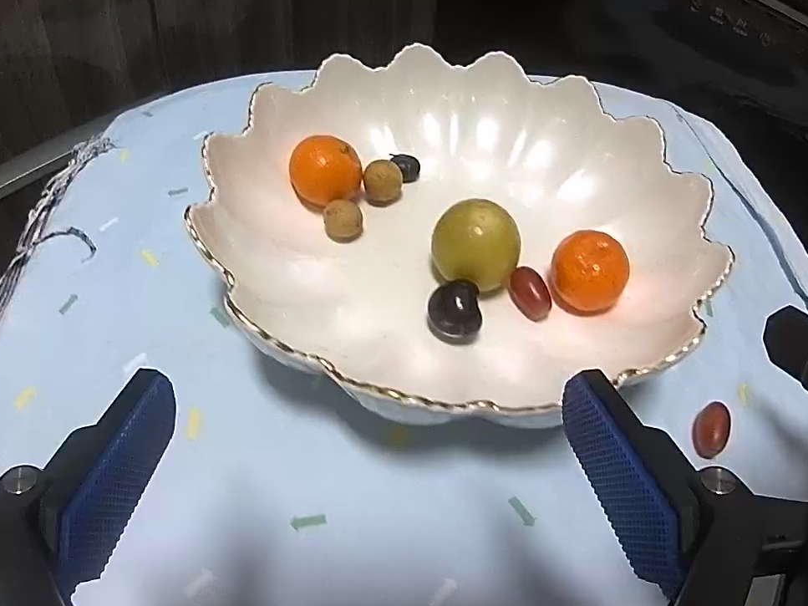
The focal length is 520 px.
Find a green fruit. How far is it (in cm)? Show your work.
Pixel: (474, 242)
Opposite edges: (434, 228), (518, 258)
Size in the image = √((518 - 434)² + (258 - 228)²) = 89 px
Physical size ≈ 4.6 cm
Distance = focal length × physical size / size in the image = 520 × 4.6 / 89 = 26.9 cm
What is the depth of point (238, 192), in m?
0.276
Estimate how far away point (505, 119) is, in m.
0.350
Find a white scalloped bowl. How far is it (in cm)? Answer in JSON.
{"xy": [539, 149], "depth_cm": 34.1}
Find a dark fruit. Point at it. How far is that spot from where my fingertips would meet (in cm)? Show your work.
Where the fingertips would meet: pixel (366, 371), depth ≈ 13.1 cm
Dark fruit: pixel (450, 311), depth ≈ 24.2 cm
Forward = object depth - fingertip depth = 24.2 - 13.1 = 11.1 cm
Right of the fingertips ≈ 4.0 cm
Down from the fingertips ≈ 0.1 cm
Straight-line distance = √(forward² + right² + down²) = √(11.1² + 4.0² + 0.1²) = 11.8 cm
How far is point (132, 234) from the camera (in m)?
0.307
